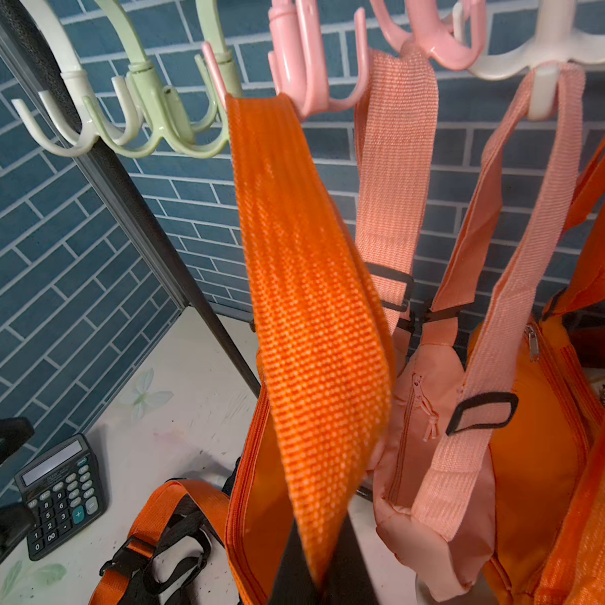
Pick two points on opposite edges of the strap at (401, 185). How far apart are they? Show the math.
True size ≈ 3.7 cm
Endpoints: (360, 182), (428, 187)
Apparent size = √((428 − 360)² + (187 − 182)²) = 68 px
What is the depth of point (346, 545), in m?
0.073
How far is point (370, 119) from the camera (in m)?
0.173
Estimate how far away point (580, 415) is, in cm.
33.6
